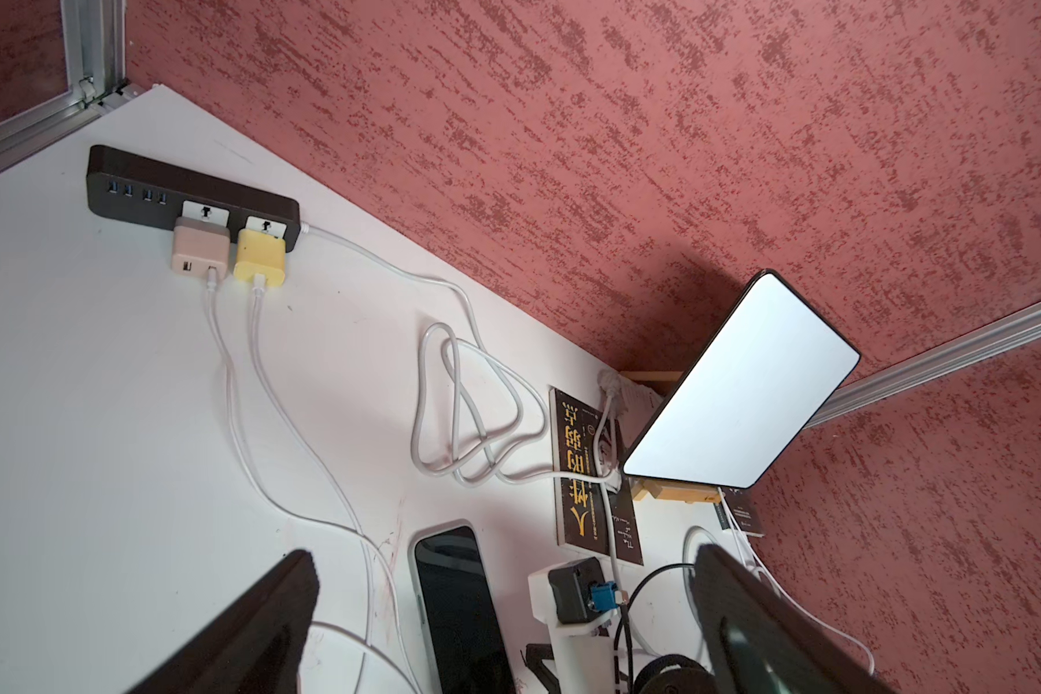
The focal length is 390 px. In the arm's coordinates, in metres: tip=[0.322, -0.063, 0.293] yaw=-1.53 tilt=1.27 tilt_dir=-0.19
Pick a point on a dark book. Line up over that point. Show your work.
Dark book: at (580, 521)
Spot straight below the gripper: (250, 659)
Gap right in the picture ≈ 0.321 m
Gap up in the picture ≈ 0.145 m
Picture right, in the arm's axes = (cos(yaw), sin(yaw)) = (cos(-1.53), sin(-1.53)) = (0.041, -0.999)
Picture up, in the arm's axes = (-sin(yaw), cos(yaw)) = (0.999, 0.041)
Move = gap right · picture right + gap up · picture up = 0.321 · (0.041, -0.999) + 0.145 · (0.999, 0.041) = (0.158, -0.315) m
Target = tip + move = (0.322, -0.063) + (0.158, -0.315) = (0.480, -0.378) m
Distance to move = √(0.158² + (-0.315)²) = 0.352 m
Lined up to begin with (within 0.02 m)? 0.352 ≥ 0.02, so no
